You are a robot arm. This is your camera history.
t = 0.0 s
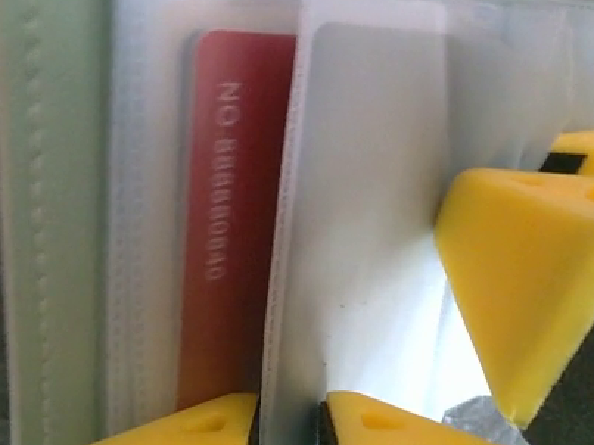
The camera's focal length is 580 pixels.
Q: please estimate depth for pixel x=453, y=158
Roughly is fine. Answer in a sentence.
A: Pixel x=453, y=158 sits 107 mm from the camera.
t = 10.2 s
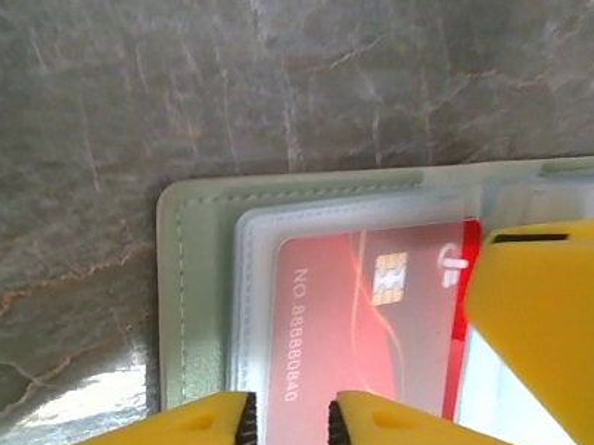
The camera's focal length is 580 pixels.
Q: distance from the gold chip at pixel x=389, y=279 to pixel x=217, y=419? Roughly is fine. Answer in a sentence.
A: As the crow flies, the gold chip at pixel x=389, y=279 to pixel x=217, y=419 is 59 mm.
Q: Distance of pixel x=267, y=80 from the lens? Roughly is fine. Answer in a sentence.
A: Along the camera's viewing axis, pixel x=267, y=80 is 105 mm out.
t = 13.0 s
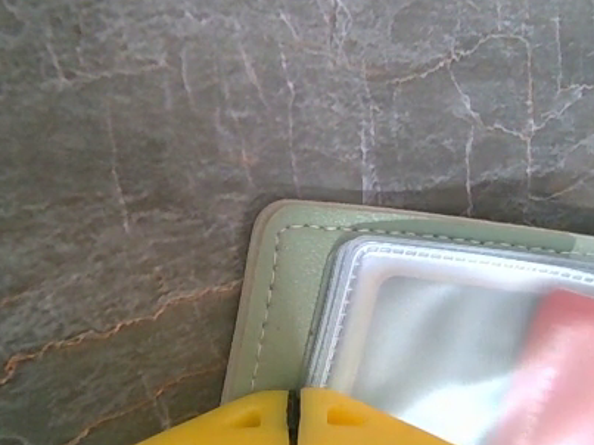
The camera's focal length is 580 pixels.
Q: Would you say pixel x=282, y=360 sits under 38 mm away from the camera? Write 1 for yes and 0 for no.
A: 0
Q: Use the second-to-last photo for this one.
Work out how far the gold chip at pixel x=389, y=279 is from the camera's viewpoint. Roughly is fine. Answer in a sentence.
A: The gold chip at pixel x=389, y=279 has a depth from the camera of 128 mm.
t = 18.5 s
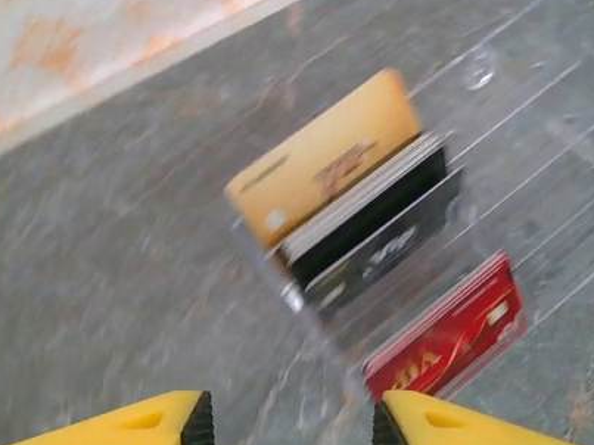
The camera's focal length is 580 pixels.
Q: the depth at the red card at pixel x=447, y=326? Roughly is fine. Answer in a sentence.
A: In camera coordinates, the red card at pixel x=447, y=326 has a depth of 274 mm.
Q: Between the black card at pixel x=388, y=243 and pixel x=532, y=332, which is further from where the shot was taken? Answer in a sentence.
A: Comparing the black card at pixel x=388, y=243 and pixel x=532, y=332, the more distant object is pixel x=532, y=332.
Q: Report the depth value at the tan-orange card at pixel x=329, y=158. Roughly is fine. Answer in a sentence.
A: From the look of it, the tan-orange card at pixel x=329, y=158 is 254 mm from the camera.
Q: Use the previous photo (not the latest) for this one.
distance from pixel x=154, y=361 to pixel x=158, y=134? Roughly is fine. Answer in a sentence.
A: The distance from pixel x=154, y=361 to pixel x=158, y=134 is 33 mm.
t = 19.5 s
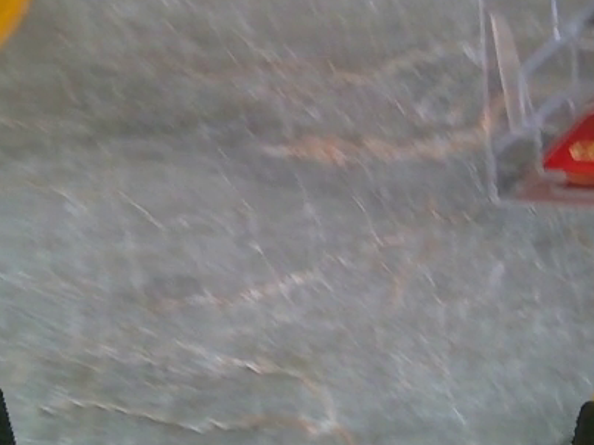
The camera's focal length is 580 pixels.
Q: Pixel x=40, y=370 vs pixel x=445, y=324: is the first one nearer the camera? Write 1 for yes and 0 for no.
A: 1
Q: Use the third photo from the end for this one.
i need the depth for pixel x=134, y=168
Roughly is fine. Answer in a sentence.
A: Pixel x=134, y=168 lies at roughly 73 mm from the camera.
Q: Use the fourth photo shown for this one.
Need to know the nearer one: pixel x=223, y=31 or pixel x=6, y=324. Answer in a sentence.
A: Weighing pixel x=223, y=31 against pixel x=6, y=324 for camera distance, the nearer is pixel x=6, y=324.
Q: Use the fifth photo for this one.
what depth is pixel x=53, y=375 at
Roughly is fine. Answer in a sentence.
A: Pixel x=53, y=375 has a depth from the camera of 192 mm.
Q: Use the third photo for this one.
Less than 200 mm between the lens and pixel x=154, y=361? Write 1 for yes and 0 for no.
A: 1
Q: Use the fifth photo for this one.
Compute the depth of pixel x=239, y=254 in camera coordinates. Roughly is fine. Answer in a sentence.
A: The camera sees pixel x=239, y=254 at a depth of 211 mm.
